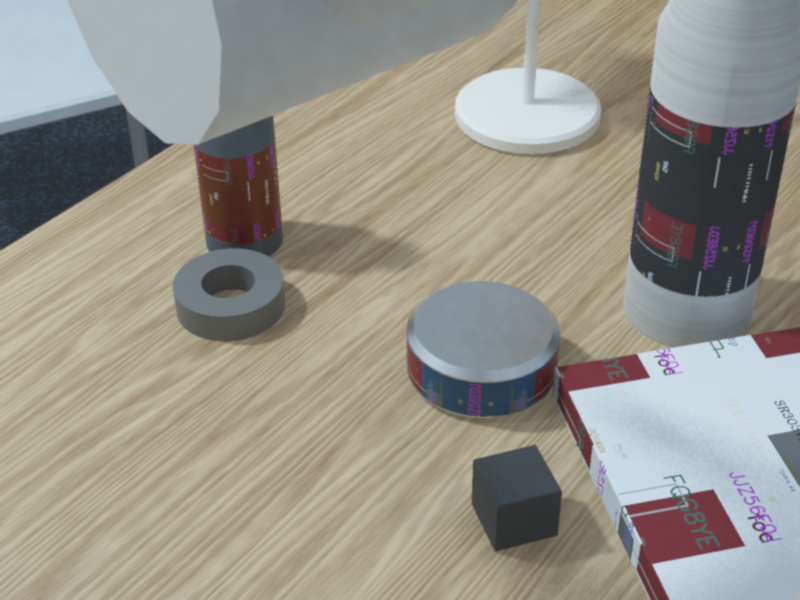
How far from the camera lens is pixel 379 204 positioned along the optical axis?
0.885m

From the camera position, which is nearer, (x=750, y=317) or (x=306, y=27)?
(x=306, y=27)

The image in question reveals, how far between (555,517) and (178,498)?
0.192 meters

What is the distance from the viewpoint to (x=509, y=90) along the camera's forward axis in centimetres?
97.3

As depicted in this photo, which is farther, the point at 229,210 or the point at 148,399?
the point at 229,210

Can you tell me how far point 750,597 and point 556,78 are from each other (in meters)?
0.489

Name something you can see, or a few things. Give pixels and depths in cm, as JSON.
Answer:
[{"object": "can", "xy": [482, 349], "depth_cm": 71.6}]

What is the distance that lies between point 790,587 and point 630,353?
19.4 cm

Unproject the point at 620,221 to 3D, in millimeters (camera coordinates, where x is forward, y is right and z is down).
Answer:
(867, 144, -51)

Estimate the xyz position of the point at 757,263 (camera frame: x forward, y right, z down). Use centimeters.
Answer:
(74.3, 20.0, -2.0)

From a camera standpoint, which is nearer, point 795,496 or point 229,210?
point 795,496

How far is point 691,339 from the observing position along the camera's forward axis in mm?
762

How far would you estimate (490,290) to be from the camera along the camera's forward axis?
0.756 metres

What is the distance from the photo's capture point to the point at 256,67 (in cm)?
33.1

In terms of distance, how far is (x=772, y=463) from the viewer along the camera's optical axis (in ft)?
2.187

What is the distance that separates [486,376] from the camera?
703mm

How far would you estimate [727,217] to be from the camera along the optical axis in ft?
2.323

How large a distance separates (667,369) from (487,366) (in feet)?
0.330
